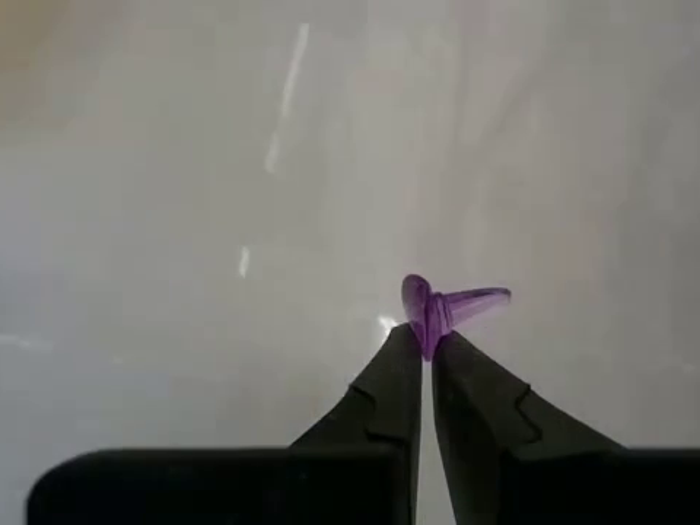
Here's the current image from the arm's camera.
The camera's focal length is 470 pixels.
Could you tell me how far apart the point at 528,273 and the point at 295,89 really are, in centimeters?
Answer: 17.7
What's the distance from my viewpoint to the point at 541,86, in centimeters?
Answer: 30.5
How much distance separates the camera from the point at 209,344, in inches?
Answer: 9.6
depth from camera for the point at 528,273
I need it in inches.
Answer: 10.6
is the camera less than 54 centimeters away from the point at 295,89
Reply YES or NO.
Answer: YES
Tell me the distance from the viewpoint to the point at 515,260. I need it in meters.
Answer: 0.271
